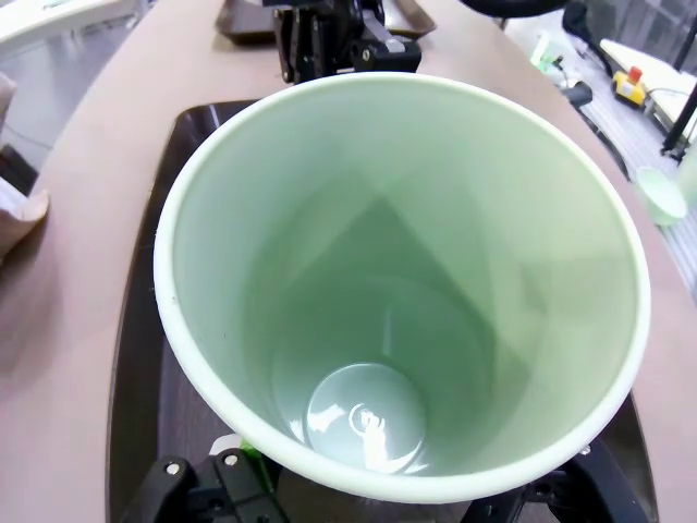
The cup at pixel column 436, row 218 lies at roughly 136 mm from the camera.
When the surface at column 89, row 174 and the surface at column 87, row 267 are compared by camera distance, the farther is the surface at column 89, row 174.
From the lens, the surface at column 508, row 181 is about 112 mm away.
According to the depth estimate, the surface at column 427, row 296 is 159 mm from the camera.
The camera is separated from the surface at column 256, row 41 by 433 mm.
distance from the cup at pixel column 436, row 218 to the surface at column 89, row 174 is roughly 314 mm
